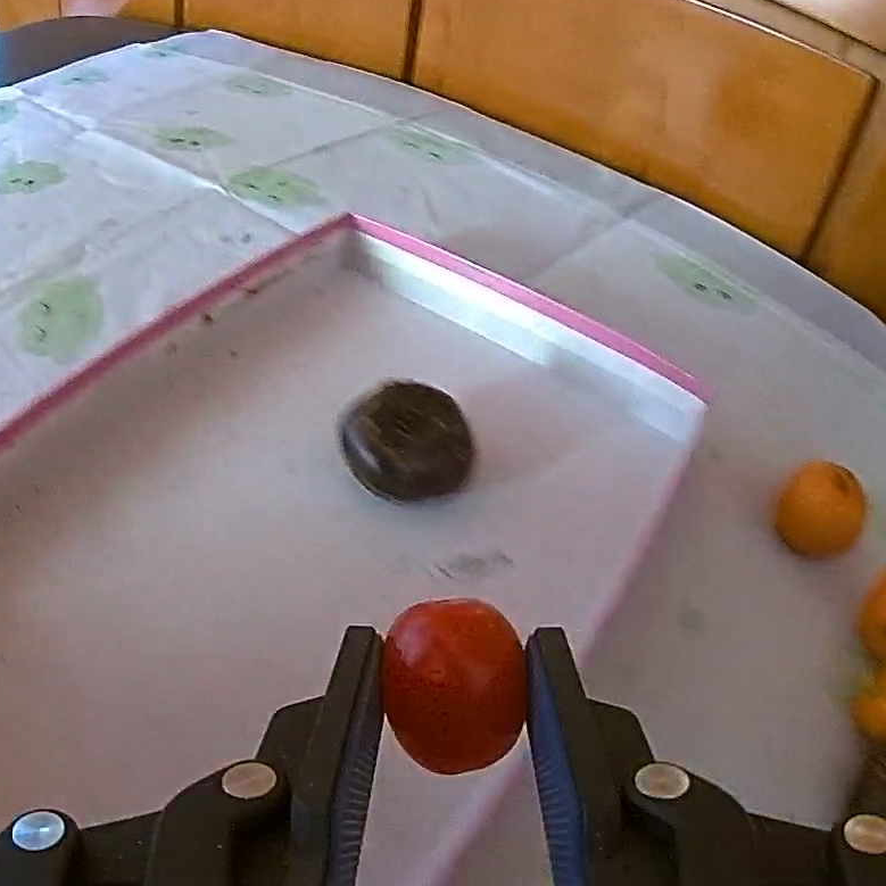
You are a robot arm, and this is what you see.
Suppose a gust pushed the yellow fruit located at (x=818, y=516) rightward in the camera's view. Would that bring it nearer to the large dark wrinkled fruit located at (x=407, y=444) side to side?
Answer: No
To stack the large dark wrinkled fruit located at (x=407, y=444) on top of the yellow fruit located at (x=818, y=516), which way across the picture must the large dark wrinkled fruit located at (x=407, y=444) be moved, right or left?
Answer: Right
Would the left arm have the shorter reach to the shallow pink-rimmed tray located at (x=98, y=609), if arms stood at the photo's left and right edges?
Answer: Yes
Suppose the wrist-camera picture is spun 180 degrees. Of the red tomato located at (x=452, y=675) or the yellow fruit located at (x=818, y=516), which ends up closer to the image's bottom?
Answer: The yellow fruit
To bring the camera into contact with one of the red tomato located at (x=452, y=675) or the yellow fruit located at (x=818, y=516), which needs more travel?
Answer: The yellow fruit
